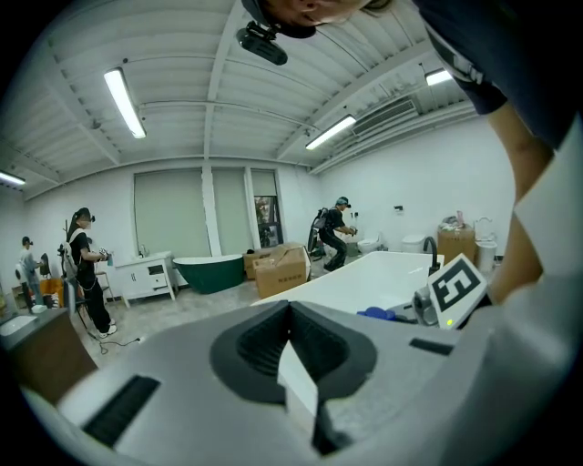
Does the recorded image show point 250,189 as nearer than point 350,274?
No

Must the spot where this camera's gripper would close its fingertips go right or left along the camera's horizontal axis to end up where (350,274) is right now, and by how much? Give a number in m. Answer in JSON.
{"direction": "right", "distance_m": 0.513}

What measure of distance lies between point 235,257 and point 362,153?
12.473 ft

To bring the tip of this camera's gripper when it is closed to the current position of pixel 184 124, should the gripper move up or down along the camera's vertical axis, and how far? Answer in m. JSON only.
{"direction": "up", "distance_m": 1.865}

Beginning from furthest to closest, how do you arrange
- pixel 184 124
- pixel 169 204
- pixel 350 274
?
pixel 169 204, pixel 184 124, pixel 350 274

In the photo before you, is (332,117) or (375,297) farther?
(332,117)

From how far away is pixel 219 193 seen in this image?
296.7cm

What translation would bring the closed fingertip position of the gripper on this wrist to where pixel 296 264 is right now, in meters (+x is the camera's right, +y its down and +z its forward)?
(0.083, 0.417, 1.861)

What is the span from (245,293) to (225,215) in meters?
1.873

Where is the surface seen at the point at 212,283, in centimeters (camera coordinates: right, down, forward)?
(-135.0, 89.4, 212.6)

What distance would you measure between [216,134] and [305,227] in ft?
10.681

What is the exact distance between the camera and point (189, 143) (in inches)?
83.17

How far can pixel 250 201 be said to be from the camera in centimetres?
324.0

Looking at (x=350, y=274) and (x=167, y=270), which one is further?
(x=167, y=270)

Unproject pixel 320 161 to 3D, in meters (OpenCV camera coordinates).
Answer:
(0.967, -2.296, 4.092)

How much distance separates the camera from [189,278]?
1970mm

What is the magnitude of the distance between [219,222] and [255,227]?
85.1cm

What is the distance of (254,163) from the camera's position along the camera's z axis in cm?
328.4

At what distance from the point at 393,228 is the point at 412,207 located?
24.91 inches

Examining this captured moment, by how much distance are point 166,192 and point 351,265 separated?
3617 millimetres

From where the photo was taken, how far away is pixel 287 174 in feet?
12.511

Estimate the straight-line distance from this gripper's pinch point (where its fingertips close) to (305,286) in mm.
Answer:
843

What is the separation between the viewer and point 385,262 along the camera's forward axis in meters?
1.257

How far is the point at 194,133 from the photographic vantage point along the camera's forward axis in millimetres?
1896

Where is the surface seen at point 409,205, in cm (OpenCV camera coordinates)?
(252.6, -57.7, 234.5)

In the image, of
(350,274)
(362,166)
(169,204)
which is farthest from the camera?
(362,166)

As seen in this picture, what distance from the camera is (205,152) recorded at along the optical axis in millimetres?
2350
